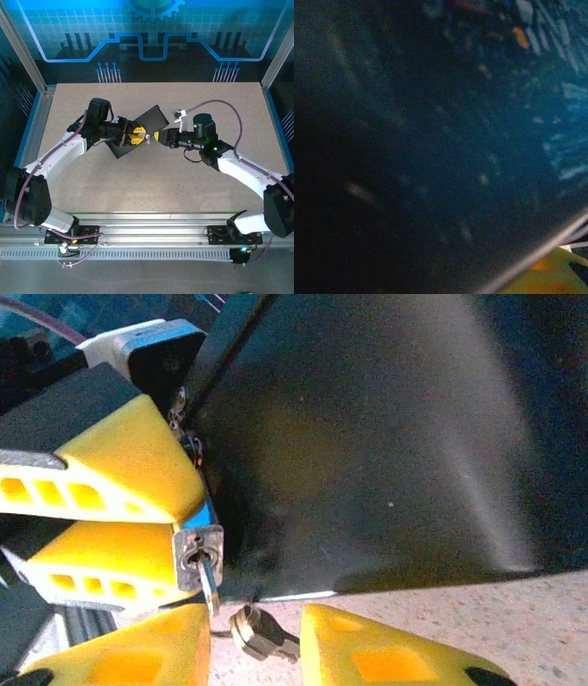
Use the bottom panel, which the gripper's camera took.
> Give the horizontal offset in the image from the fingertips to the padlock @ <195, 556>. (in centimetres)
left: 1.7 cm
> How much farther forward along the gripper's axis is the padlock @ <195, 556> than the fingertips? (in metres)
0.033 m
